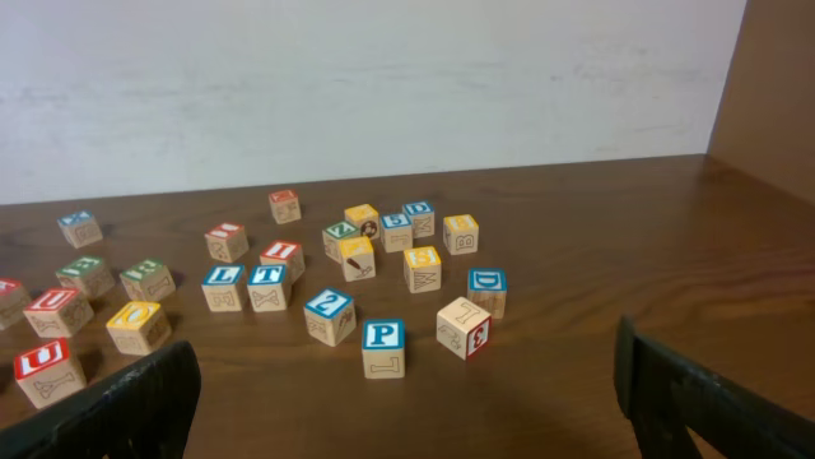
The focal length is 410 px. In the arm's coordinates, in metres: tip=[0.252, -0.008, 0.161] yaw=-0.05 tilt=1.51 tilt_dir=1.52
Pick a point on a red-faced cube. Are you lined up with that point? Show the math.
Red-faced cube: pixel (57, 313)
Spot straight below the gripper: below the picture
Gap right in the picture ≈ -0.293 m
Gap up in the picture ≈ 0.195 m
Picture right, in the arm's axes = (cos(yaw), sin(yaw)) = (cos(-0.05), sin(-0.05)) = (0.999, -0.050)
Picture up, in the arm's axes = (-sin(yaw), cos(yaw)) = (0.050, 0.999)
Move = gap right × picture right + gap up × picture up = -0.293 × (0.999, -0.050) + 0.195 × (0.050, 0.999) = (-0.283, 0.209) m
Target = tip + move = (0.252, -0.008) + (-0.283, 0.209) = (-0.031, 0.201) m
Length of the move = √((-0.283)² + 0.209²) = 0.352 m
Lined up (within 0.02 m)? 0.352 ≥ 0.02, so no
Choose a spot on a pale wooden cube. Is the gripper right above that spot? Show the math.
Pale wooden cube: pixel (329, 311)
Spot straight below the gripper: below the picture
Gap right in the picture ≈ -0.067 m
Gap up in the picture ≈ 0.187 m
Picture right, in the arm's axes = (cos(yaw), sin(yaw)) = (cos(-0.05), sin(-0.05)) = (0.999, -0.050)
Picture up, in the arm's axes = (-sin(yaw), cos(yaw)) = (0.050, 0.999)
Move = gap right × picture right + gap up × picture up = -0.067 × (0.999, -0.050) + 0.187 × (0.050, 0.999) = (-0.058, 0.190) m
Target = tip + move = (0.252, -0.008) + (-0.058, 0.190) = (0.194, 0.182) m
Length of the move = √((-0.058)² + 0.190²) = 0.199 m
Lined up (within 0.02 m)? 0.199 ≥ 0.02, so no
